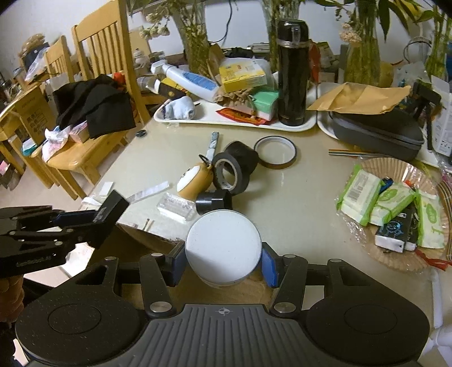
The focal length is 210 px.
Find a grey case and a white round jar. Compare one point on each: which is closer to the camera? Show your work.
Grey case: pixel (376, 133), depth ~ 30.1 cm
White round jar: pixel (222, 248), depth ~ 12.9 cm
Depths: 12.9 < 30.1
Closer to the camera: white round jar
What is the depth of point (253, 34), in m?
0.812
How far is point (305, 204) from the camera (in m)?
0.326
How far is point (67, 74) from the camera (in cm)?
75.9
